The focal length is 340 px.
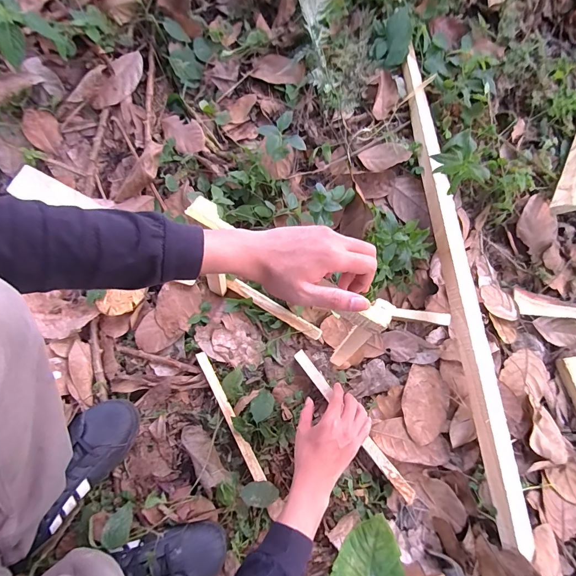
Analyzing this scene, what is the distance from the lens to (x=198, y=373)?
0.591m

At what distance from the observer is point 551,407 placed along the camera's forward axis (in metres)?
0.568

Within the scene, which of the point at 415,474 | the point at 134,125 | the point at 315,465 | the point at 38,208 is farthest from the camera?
the point at 134,125

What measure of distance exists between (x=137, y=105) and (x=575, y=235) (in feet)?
2.842

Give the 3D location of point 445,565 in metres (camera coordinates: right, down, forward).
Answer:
(0.242, 0.426, 0.492)

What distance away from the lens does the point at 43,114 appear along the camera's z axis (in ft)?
2.137

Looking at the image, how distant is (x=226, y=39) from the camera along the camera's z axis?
28.80 inches

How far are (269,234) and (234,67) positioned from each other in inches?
19.93

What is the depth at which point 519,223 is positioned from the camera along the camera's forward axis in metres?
0.632

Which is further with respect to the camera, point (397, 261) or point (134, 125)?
point (134, 125)

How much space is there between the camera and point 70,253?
0.975 ft

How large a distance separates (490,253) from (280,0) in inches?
26.62

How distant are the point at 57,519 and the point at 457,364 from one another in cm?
64.9

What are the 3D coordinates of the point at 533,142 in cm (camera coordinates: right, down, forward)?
(48.0, -28.1, 65.7)

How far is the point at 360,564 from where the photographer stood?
1.632ft

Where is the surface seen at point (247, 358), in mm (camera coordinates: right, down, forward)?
(-69, 127, 607)

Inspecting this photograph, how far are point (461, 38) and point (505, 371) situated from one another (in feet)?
2.050

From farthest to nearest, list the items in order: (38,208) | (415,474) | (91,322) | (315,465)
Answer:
(91,322), (415,474), (315,465), (38,208)

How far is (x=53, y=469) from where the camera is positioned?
15.10 inches

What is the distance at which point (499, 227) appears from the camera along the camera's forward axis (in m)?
0.654

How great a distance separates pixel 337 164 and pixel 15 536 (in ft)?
2.304

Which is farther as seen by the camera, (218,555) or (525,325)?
(525,325)

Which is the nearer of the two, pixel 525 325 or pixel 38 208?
pixel 38 208
